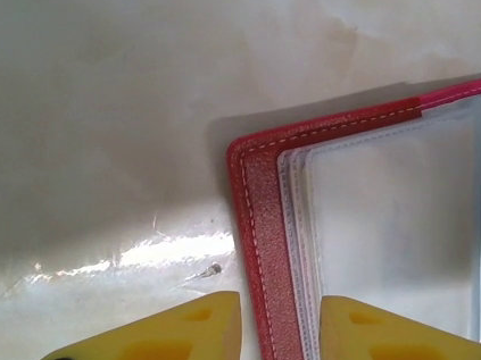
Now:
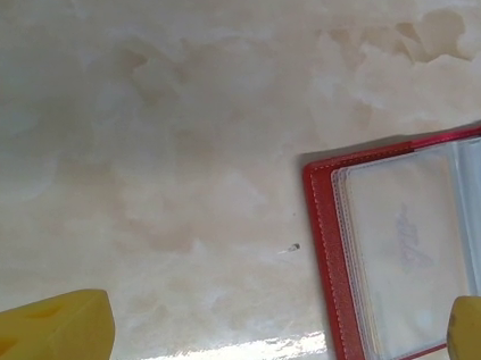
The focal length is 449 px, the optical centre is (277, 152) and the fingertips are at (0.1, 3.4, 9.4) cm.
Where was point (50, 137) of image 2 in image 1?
out of view
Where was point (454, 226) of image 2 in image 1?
[465, 230]
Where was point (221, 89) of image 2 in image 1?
out of view
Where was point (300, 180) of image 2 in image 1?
[224, 167]
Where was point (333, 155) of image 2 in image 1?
[285, 121]
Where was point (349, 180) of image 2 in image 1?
[310, 168]
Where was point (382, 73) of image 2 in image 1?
out of view
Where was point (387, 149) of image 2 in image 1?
[377, 111]
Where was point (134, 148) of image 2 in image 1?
out of view
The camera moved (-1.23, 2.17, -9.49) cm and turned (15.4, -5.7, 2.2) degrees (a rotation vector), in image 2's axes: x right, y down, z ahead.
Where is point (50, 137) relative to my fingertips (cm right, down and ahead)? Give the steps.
Same point in image 1: out of view, so can't triangulate
Depth ≈ 18.0 cm
Right of the camera = (x − centre x) × depth / focal length = (50 − 277) × 18.0 / 449 = -9.1 cm
Down from the camera = (y − centre y) × depth / focal length = (137 − 152) × 18.0 / 449 = -0.6 cm
Offset = (right, down, depth) − fingertips = (-9.1, -0.6, 18.0) − (0.1, 3.4, 9.4) = (-9.2, -4.0, 8.6) cm
Would the fingertips close on that exact spot? no
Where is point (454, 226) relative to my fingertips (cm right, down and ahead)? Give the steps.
Same point in image 1: (465, 230)
Lens distortion: small
Without the rotation = (465, 230) rotated by (-15.4, 5.7, -2.2) degrees = (546, 362)
Shift in y = 362 − 226 = 136 px
Pixels from centre = 362 − 152 = 210 px
Depth = (focal length × move down − pixels from centre × move ahead) / shift = (449 × 2.17 − 210 × (-9.49)) / 136 = (974.33 − (-1992.9)) / 136 = 2967.23 / 136 = 21.8 cm
Right of the camera = (x − centre x) × depth / focal length = (454 − 277) × 21.8 / 449 = 8.6 cm
Down from the camera = (y − centre y) × depth / focal length = (226 − 152) × 21.8 / 449 = 3.6 cm
Offset = (right, down, depth) − fingertips = (8.6, 3.6, 21.8) − (0.1, 3.4, 9.4) = (8.5, 0.2, 12.4) cm
Would the fingertips close on that exact spot? no
